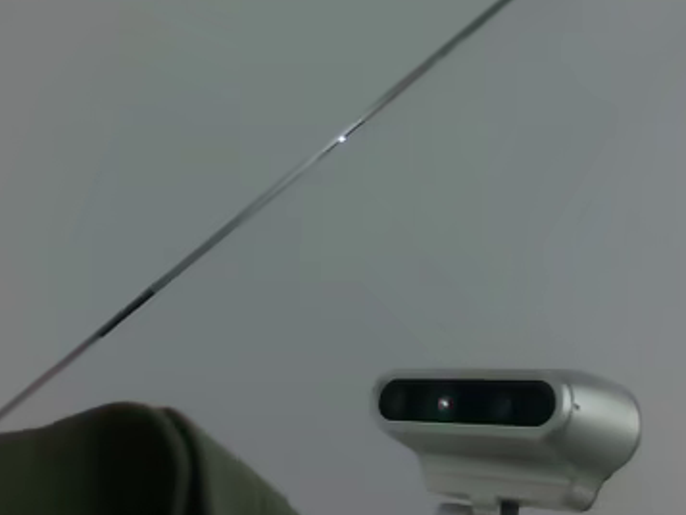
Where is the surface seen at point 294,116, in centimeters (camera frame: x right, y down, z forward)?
(-2.8, -8.4, 69.7)

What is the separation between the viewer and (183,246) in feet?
2.24

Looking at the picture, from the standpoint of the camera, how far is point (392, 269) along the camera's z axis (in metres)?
0.69

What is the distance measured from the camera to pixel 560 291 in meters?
0.70

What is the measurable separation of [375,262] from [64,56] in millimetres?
224

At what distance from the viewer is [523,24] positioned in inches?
28.01

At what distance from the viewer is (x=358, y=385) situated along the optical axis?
26.83 inches

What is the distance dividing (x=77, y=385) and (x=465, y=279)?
0.23 meters

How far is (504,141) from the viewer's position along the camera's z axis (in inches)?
27.70

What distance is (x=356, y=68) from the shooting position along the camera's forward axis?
702 millimetres

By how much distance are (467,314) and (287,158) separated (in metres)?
0.14

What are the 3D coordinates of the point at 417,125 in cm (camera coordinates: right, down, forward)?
(4.4, -7.8, 70.1)

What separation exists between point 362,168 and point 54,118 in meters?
0.19

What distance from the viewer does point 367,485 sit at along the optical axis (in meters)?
0.68

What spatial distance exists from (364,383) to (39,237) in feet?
0.68

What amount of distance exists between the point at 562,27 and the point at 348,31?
0.414 feet

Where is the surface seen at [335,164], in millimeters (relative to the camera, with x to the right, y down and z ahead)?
(-4, -55, 695)

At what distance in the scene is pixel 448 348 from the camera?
0.69 meters
